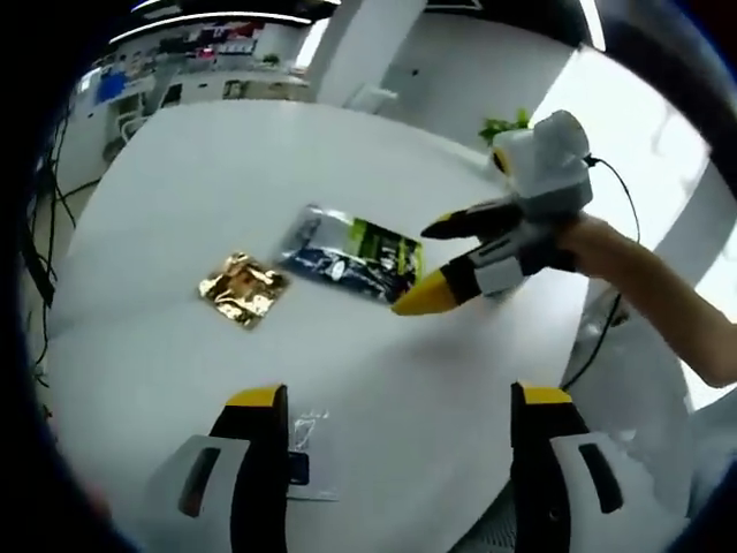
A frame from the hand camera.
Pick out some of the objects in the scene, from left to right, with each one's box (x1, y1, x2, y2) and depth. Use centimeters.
1. gold foil packet: [199, 252, 289, 329]; 17.6 cm
2. clear plastic bag: [288, 410, 339, 501]; 13.0 cm
3. white chair: [343, 85, 398, 114]; 100.6 cm
4. green potted plant: [479, 108, 530, 147]; 88.4 cm

